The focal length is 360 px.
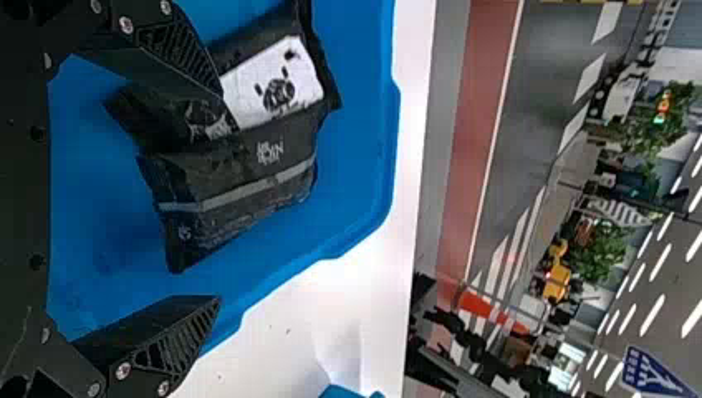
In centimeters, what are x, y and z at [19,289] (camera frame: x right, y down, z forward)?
(-8.5, 2.4, 9.1)

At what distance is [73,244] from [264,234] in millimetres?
117

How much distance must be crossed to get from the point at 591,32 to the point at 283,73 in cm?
660.3

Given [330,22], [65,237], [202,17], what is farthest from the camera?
[330,22]

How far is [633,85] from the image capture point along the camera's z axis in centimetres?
740.0

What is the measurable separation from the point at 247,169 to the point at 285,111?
0.050 meters

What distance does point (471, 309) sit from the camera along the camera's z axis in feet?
12.798

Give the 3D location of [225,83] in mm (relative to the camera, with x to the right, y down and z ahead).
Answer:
(-75, -68, 213)

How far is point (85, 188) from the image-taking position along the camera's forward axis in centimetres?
20.3

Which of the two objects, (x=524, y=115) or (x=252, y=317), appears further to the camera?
(x=524, y=115)

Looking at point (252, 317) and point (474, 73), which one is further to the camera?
point (474, 73)

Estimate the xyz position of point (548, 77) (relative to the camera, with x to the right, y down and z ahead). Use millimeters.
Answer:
(2283, -1395, 4112)

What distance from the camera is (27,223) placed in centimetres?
9.2

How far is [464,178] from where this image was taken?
3.048 m

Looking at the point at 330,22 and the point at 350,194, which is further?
the point at 350,194

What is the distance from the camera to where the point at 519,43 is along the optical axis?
300.6 centimetres

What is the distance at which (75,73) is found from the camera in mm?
184

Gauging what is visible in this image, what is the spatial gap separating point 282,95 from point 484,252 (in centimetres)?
449.4

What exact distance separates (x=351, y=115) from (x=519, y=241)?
639.2cm

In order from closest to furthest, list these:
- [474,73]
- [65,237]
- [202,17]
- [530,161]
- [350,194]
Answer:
[65,237]
[202,17]
[350,194]
[474,73]
[530,161]

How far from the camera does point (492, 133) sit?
323.0 cm

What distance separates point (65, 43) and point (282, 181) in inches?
5.96

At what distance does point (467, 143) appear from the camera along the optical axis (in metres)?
2.856
